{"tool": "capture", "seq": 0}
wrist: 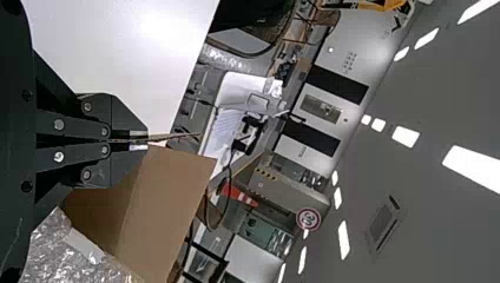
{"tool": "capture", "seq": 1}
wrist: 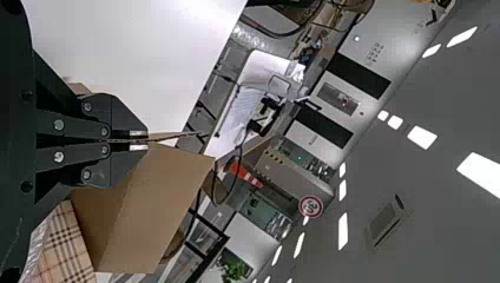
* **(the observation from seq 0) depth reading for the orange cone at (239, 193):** 4.94m
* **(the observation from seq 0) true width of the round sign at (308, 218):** 0.44m
